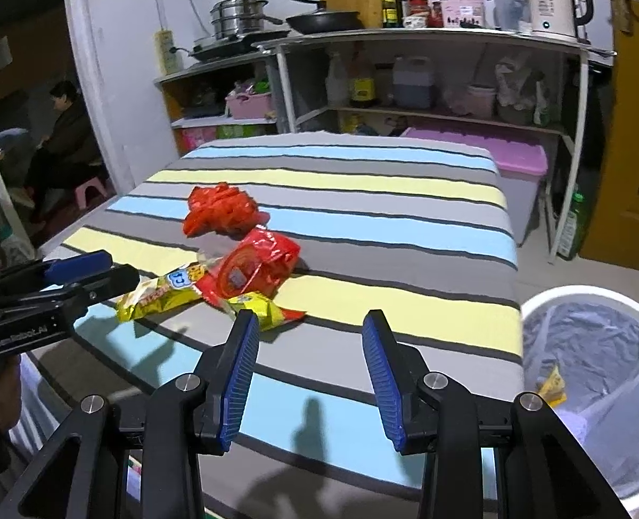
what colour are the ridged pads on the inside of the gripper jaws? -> blue
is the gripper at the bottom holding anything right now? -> no, nothing
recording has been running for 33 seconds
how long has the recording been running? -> 33 seconds
Could you work out the distance between the person at (66, 131) and the crumpled red plastic bag at (220, 211)? Give it in metres. -> about 2.077m
In this image, which is closer: the crumpled red plastic bag at (220, 211) or the person at (66, 131)? -> the crumpled red plastic bag
Would you say the pink box at (518, 157) sits under 0.7m away from the camera? True or false? -> false
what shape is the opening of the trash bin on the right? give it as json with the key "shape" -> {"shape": "round"}
Is the long yellow wrapper at (162, 288) less than 0.5m out from the lens? True or false? -> true
